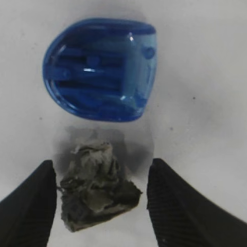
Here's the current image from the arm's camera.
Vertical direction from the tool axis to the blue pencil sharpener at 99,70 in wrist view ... up
